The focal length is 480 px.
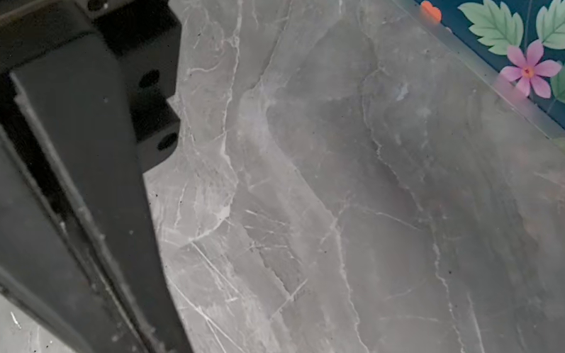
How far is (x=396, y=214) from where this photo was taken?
484 millimetres

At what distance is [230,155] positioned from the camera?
19.79 inches

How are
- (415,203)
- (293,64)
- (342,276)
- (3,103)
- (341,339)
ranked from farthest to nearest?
(293,64)
(415,203)
(342,276)
(341,339)
(3,103)

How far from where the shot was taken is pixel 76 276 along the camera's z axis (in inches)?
3.22

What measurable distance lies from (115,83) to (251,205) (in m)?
0.384

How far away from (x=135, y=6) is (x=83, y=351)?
8.1 centimetres

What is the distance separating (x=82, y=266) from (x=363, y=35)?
555 mm

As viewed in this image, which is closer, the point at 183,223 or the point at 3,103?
the point at 3,103

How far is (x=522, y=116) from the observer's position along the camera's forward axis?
1.821 feet

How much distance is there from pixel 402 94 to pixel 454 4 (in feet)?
0.434

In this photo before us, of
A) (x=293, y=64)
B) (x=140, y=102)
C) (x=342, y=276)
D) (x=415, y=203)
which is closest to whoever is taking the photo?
(x=140, y=102)

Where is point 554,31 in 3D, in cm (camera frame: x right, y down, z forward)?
(25.4, -12.7, 54.1)

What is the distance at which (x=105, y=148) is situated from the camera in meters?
0.090

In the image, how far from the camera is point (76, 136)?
8.7 cm

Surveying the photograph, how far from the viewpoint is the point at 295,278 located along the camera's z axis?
44.1 centimetres

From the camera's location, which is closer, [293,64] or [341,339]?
[341,339]

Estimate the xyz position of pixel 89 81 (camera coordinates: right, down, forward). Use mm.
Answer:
(-38, -17, 91)

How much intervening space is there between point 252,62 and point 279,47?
0.037 meters

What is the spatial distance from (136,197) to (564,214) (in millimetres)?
497

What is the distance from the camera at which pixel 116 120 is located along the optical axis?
0.303 feet

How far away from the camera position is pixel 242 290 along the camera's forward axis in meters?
0.430

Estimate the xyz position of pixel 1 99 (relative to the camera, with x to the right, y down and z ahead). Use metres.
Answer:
(-0.053, -0.014, 0.083)

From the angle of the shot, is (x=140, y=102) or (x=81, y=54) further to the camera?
(x=140, y=102)
